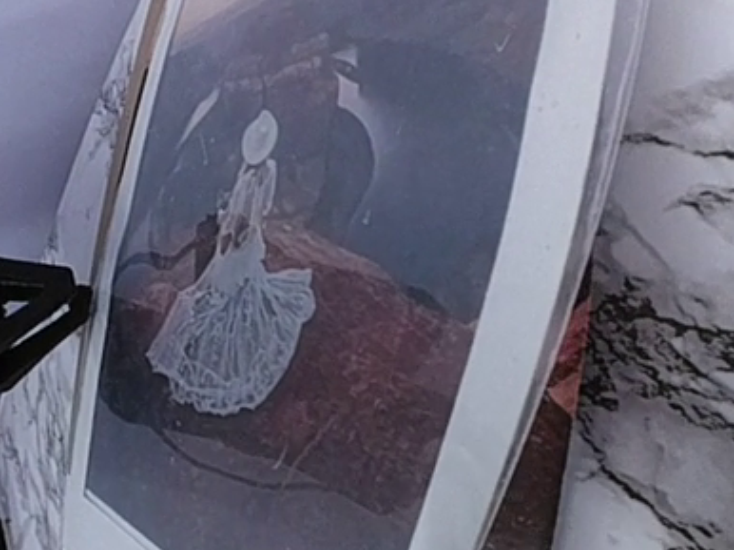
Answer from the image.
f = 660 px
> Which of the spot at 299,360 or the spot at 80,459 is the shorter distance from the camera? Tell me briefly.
Pretty sure it's the spot at 299,360.
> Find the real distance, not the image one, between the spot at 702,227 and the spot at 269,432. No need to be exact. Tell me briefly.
It's about 14 cm.
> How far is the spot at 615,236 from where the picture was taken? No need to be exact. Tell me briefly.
The spot at 615,236 sits about 13 cm away.
